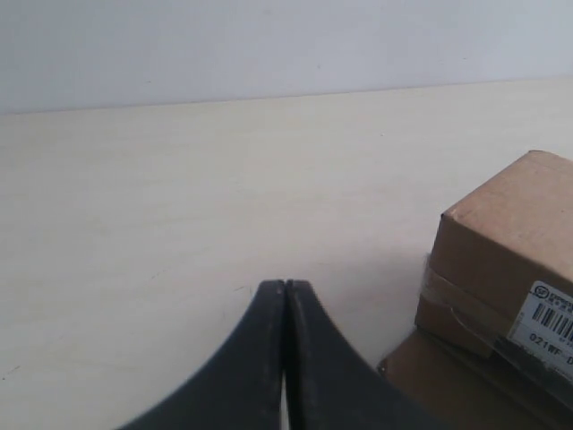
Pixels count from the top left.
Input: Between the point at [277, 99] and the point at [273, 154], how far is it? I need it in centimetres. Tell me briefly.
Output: Approximately 17.1 cm.
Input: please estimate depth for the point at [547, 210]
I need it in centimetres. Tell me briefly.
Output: 27.6 cm from the camera.
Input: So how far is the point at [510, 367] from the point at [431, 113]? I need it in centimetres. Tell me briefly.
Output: Around 44.5 cm, point to point.
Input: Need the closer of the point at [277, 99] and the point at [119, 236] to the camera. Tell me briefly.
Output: Looks like the point at [119, 236].
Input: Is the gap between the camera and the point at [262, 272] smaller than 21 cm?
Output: no
